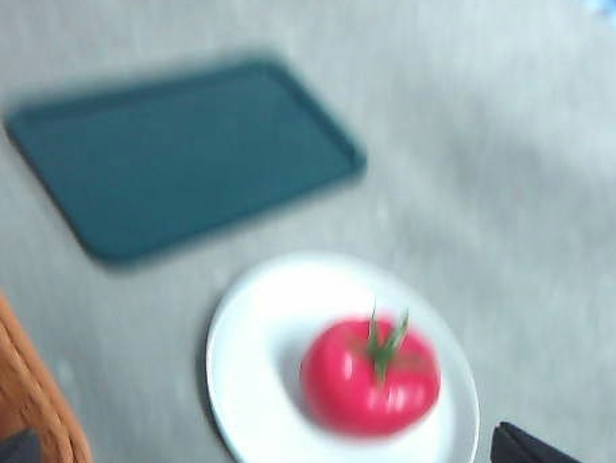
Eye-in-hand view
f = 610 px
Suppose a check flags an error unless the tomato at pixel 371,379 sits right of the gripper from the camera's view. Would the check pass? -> yes
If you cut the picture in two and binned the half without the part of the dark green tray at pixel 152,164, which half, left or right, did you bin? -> right
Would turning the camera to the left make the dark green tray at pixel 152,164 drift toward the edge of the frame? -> no
